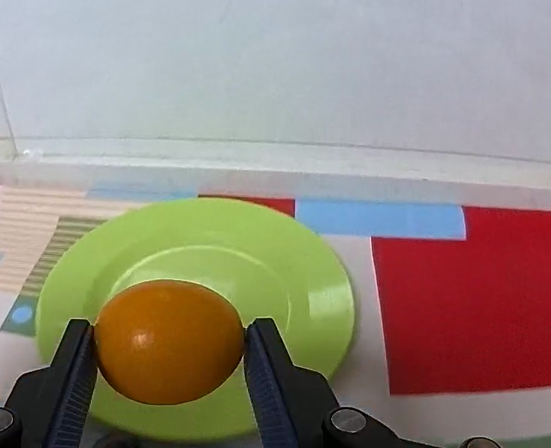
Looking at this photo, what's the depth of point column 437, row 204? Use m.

0.416 meters

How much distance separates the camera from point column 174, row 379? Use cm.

10.5 centimeters

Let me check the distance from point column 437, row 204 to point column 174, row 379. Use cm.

36.0 centimeters

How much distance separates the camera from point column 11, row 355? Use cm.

28.2 centimeters

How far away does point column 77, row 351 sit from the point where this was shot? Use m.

0.098 meters

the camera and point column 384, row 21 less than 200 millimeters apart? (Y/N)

N

